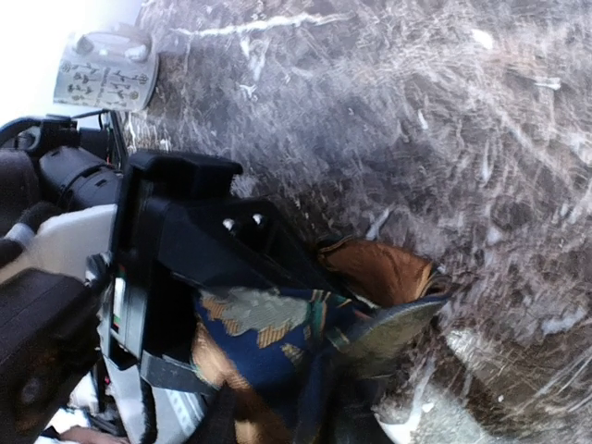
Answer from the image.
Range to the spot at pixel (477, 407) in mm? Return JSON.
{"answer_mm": 88}

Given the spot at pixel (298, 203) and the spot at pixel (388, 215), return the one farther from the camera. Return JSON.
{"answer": "spot at pixel (298, 203)"}

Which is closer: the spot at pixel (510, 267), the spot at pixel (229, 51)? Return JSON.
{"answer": "spot at pixel (510, 267)"}

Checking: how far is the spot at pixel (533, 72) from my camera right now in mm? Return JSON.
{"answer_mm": 75}

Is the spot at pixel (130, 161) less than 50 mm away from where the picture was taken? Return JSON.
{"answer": false}

